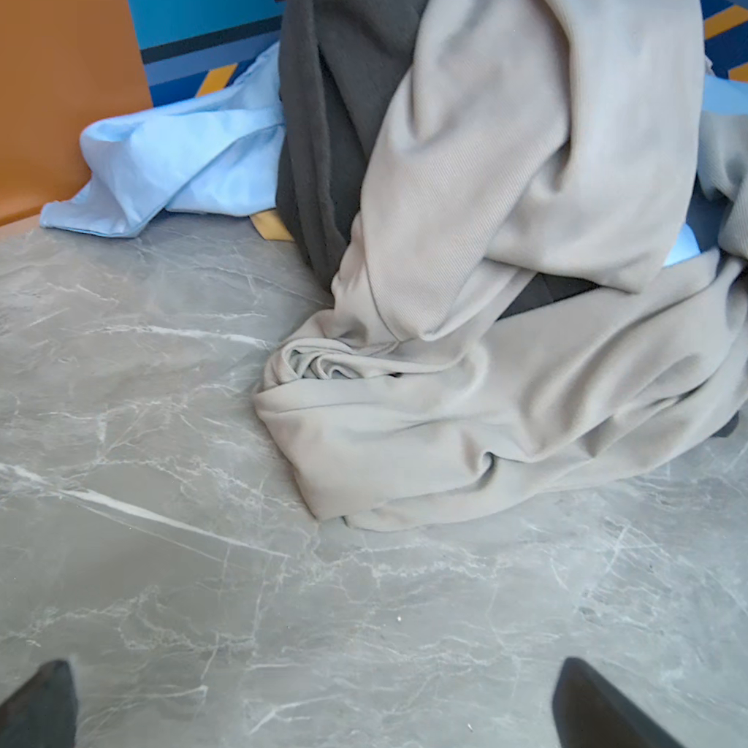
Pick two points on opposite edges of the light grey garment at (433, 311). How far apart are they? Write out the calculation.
True span: about 27.4 cm
Edge pixels: (272, 433), (700, 112)
Apparent span = sqrt((700 - 272)^2 + (433 - 112)^2) = 535 px
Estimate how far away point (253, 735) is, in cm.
22.3
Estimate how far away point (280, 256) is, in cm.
38.5
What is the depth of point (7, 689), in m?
0.23
